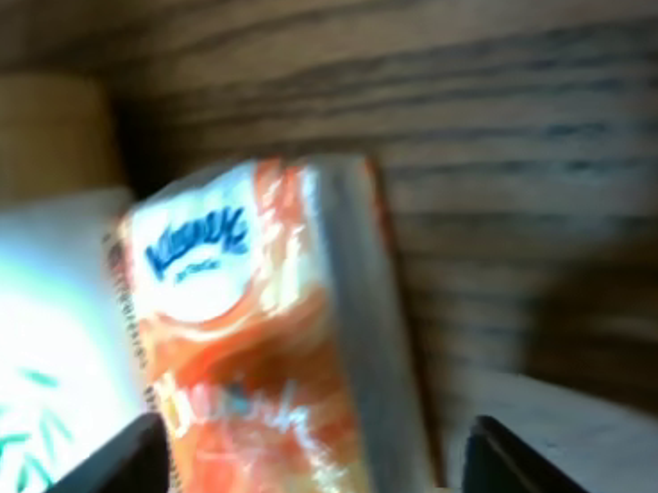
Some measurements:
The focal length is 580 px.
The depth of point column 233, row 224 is 9.9 cm.
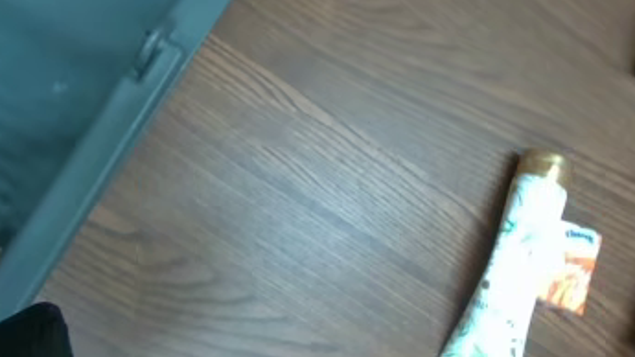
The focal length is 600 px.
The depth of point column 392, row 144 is 52.1 cm.
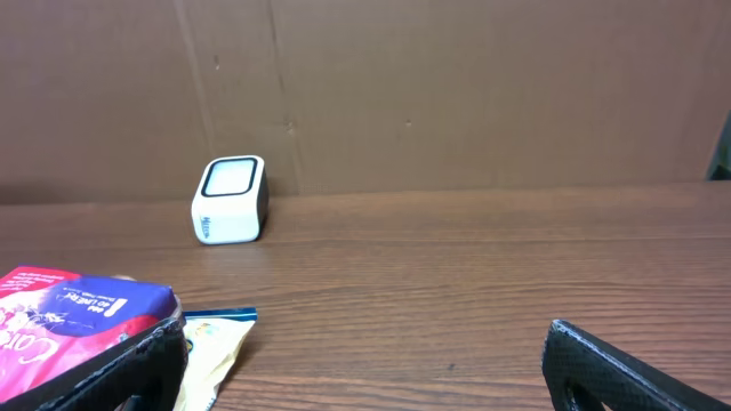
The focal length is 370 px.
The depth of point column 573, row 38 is 51.9 cm.
